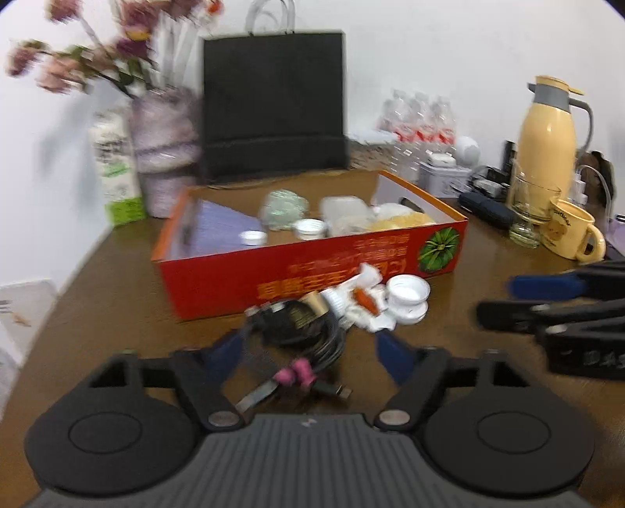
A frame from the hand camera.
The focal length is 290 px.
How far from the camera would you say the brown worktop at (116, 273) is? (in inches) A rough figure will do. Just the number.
14

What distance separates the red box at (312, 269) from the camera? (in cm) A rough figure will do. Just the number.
27

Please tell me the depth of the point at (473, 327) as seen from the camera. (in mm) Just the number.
251

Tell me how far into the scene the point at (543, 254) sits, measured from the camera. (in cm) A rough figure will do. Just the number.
37

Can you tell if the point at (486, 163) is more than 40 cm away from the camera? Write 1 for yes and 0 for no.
1

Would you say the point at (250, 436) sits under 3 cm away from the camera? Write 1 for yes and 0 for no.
0

